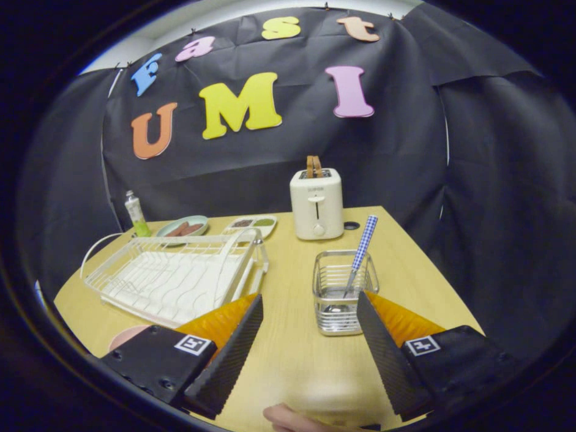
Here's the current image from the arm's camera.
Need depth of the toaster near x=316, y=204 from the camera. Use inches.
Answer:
16.5 in
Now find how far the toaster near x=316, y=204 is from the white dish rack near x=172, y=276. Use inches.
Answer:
14.5 in
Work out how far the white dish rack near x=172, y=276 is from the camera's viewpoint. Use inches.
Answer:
14.1 in
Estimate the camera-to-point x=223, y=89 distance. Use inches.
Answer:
23.2 in
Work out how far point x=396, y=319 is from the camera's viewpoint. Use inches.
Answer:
3.4 in
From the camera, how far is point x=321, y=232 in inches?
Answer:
17.3 in
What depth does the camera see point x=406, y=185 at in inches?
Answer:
26.5 in
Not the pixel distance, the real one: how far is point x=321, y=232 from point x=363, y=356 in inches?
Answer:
12.4 in
